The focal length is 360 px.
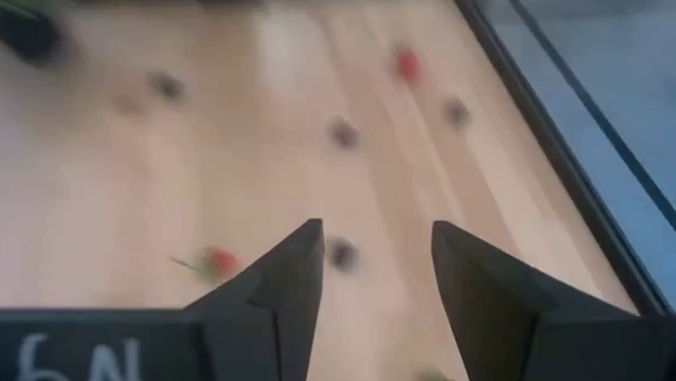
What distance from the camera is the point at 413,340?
0.33m

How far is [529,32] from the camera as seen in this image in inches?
78.47

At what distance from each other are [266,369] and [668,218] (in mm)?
2085

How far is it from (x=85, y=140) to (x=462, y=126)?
43.0 cm

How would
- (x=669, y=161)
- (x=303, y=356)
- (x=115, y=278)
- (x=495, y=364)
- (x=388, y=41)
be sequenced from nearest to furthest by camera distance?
(x=495, y=364) < (x=303, y=356) < (x=115, y=278) < (x=388, y=41) < (x=669, y=161)

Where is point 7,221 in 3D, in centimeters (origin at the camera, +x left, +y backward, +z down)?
(30.1, -33.0, 2.8)

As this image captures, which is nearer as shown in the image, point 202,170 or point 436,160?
point 202,170

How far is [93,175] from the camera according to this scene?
1.185ft

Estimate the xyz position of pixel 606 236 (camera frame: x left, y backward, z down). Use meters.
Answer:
(-0.300, -0.400, 0.051)

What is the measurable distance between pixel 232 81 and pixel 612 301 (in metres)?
0.49

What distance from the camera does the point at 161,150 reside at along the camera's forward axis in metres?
0.39

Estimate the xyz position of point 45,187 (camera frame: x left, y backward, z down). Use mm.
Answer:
(283, -349, -3)

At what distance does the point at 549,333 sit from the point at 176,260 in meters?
0.34

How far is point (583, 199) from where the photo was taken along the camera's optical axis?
41.8 cm

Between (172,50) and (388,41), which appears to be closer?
(172,50)

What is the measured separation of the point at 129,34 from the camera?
0.45 meters

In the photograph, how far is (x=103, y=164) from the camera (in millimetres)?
368

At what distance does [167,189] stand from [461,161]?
1.074 feet

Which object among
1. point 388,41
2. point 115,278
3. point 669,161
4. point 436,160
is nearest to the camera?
point 115,278

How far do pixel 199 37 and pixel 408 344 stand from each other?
0.44 meters

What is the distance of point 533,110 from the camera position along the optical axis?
0.47 meters

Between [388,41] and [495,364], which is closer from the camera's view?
[495,364]

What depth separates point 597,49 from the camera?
1867mm
